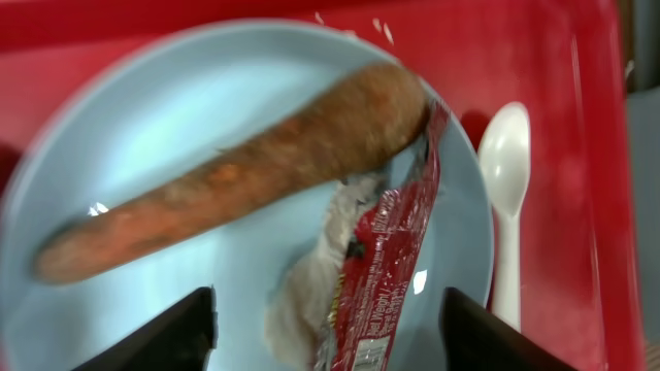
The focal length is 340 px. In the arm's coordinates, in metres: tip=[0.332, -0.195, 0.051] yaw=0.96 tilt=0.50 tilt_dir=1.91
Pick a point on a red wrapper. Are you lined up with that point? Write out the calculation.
Red wrapper: pixel (387, 269)
Spot straight below the gripper: (291, 256)
Offset right in the picture ~ 0.026 m
Offset up in the picture ~ 0.003 m
Picture right, in the arm's axes = (cos(yaw), sin(yaw)) = (cos(0.96), sin(0.96)) = (0.574, 0.819)
Picture up, in the arm's axes = (-sin(yaw), cos(yaw)) = (-0.819, 0.574)
Move = offset right * picture right + offset up * picture up = 0.026 * (0.574, 0.819) + 0.003 * (-0.819, 0.574) = (0.012, 0.023) m
New position = tip + move = (0.332, -0.195) + (0.012, 0.023) = (0.344, -0.172) m
Length of the move = sqrt(0.012**2 + 0.023**2) = 0.026 m
Lined up (within 0.02 m)? 0.026 >= 0.02, so no
